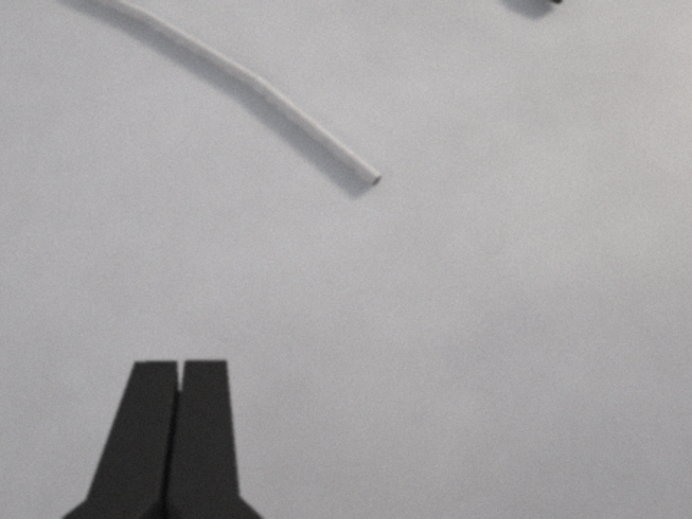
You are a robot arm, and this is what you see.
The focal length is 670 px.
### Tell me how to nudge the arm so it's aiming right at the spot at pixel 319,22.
Roughly 34 mm to the right and 35 mm up.

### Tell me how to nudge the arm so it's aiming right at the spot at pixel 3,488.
Roughly 42 mm to the left and 40 mm down.

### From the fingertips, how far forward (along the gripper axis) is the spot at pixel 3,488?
Looks like 23 mm.

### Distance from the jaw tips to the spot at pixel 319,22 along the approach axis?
142 mm more.

